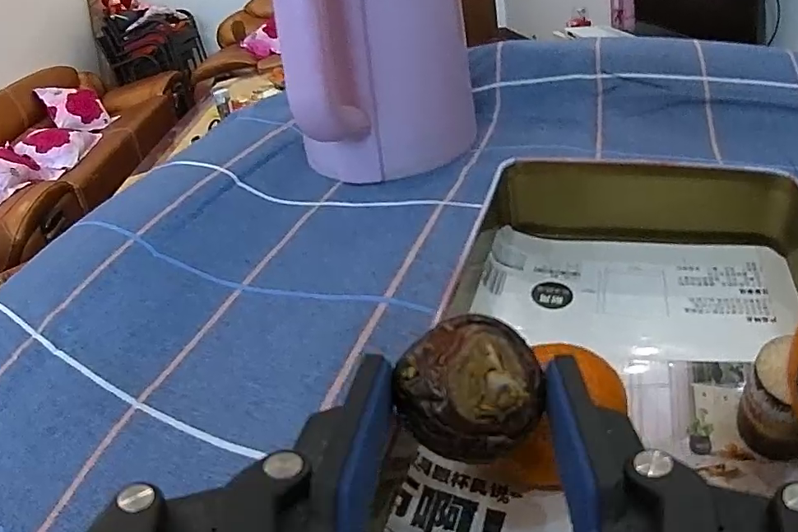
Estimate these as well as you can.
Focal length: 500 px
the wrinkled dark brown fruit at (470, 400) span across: 1.4 inches.
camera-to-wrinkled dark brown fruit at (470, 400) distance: 4.2 inches.
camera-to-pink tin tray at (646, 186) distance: 9.3 inches.
